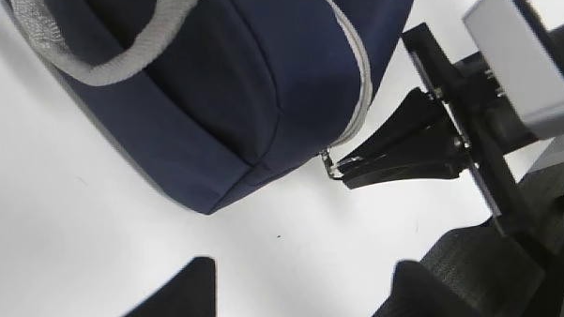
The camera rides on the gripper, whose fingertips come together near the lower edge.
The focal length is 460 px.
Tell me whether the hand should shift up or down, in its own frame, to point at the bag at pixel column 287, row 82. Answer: Up.
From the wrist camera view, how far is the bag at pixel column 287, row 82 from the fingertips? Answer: 9.3 centimetres.
